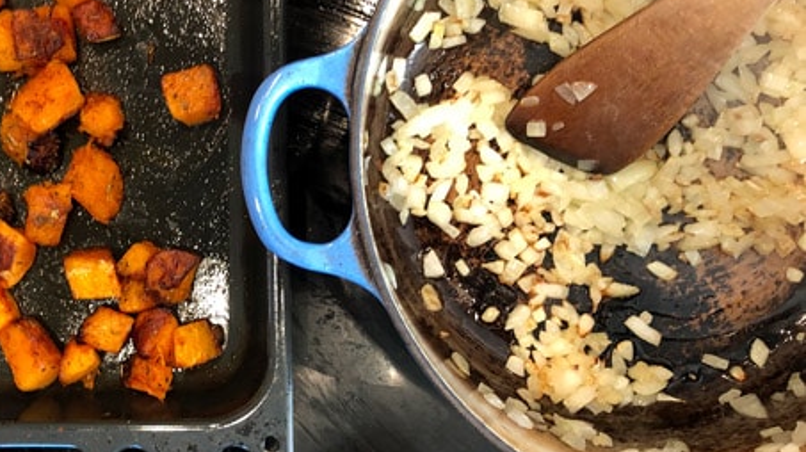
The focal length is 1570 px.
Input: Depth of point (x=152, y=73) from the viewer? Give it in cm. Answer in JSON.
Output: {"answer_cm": 76.7}
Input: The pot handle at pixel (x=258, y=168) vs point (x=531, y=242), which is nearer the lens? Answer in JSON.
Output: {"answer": "pot handle at pixel (x=258, y=168)"}
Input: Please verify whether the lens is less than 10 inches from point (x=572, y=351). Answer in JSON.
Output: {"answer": false}
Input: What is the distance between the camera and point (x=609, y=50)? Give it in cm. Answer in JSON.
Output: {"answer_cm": 68.3}
